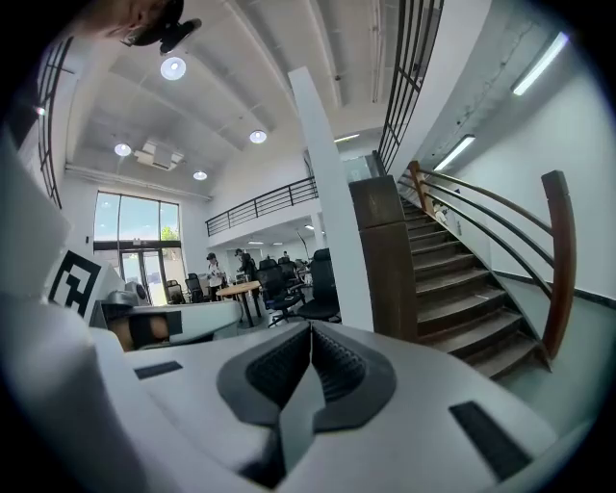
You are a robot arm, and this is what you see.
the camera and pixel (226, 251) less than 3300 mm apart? no
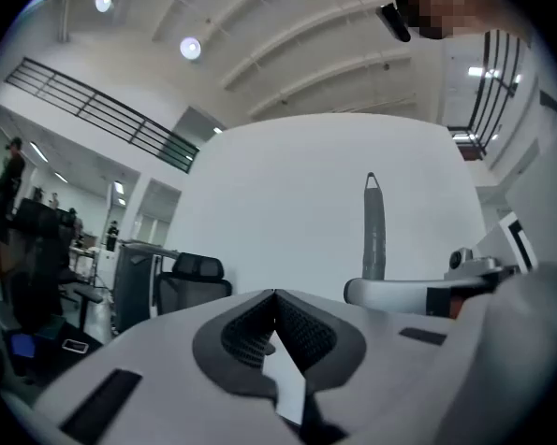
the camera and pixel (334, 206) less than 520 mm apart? no
